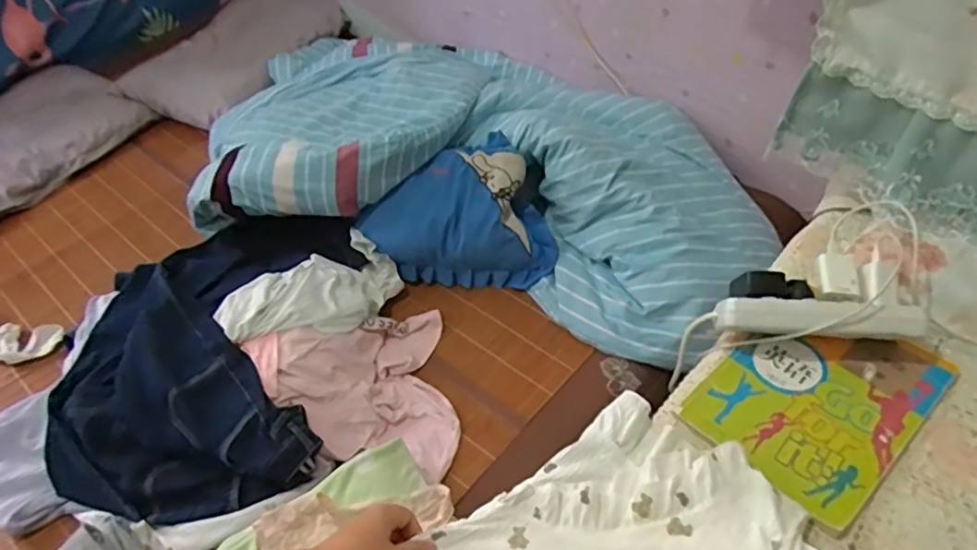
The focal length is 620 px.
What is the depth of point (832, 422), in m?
0.661
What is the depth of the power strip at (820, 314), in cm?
66.6
